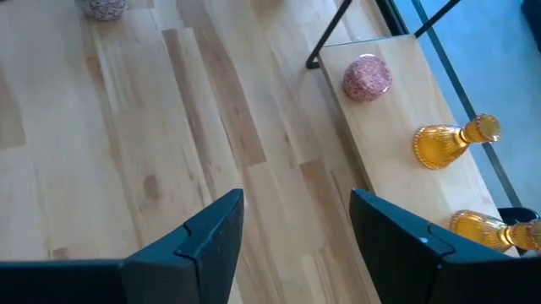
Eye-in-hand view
Would shoving the pink holder at column 367, row 81 leftward bring it closer to the middle of the picture?
yes
If this image were displayed mirrored, would the amber candle stick holder at column 442, row 140 show up on the left or right half?
left
